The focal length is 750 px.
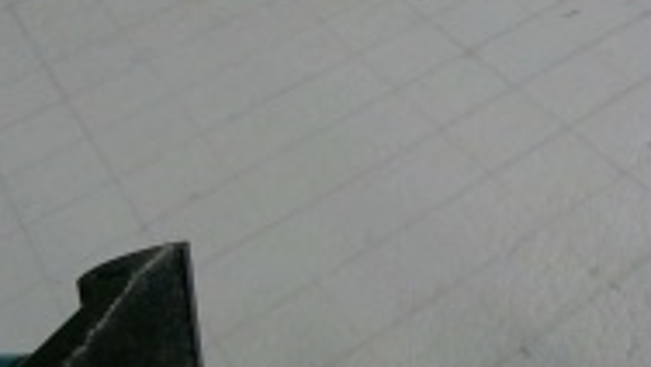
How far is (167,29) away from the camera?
23.6 centimetres

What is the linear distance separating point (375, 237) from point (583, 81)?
0.07 m

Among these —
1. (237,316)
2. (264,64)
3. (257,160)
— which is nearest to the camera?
(237,316)

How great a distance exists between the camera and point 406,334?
5.93 inches

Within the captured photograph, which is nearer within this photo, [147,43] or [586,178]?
[586,178]

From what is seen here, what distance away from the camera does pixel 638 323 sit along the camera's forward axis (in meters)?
0.14

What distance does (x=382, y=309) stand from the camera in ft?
0.51

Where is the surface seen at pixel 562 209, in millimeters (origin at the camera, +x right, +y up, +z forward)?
(53, -6, 165)

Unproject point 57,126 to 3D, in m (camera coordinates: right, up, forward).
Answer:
(-0.071, 0.015, 0.214)

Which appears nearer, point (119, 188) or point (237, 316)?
point (237, 316)

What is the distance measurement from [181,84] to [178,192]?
0.134 feet

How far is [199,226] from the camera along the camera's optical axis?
180mm

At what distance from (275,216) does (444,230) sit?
0.04 m

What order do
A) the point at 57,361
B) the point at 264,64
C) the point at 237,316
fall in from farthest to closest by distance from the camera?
the point at 264,64, the point at 237,316, the point at 57,361

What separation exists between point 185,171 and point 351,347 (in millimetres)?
69

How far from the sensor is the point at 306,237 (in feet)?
0.57

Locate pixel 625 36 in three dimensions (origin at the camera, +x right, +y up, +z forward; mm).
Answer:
(81, 40, 199)

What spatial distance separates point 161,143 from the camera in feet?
0.67

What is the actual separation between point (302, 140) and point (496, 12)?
0.225 feet

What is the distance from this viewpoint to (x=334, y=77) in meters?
0.21

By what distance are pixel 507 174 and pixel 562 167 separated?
1.3 cm

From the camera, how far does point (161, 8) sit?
9.63 inches

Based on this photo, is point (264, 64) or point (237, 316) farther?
point (264, 64)
